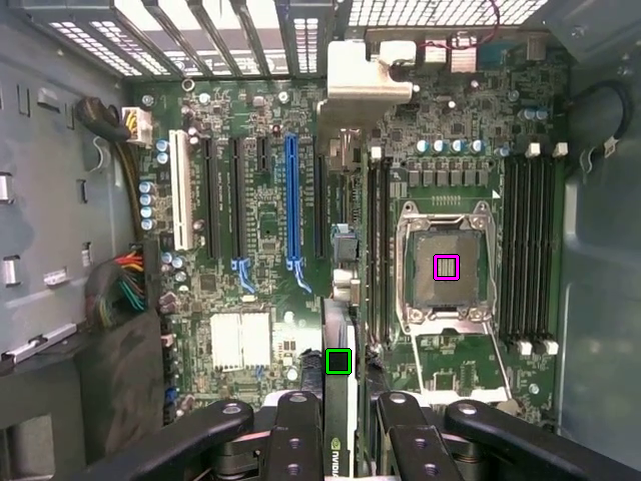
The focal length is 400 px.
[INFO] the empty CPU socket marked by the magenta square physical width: 74 mm
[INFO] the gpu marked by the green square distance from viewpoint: 128 mm
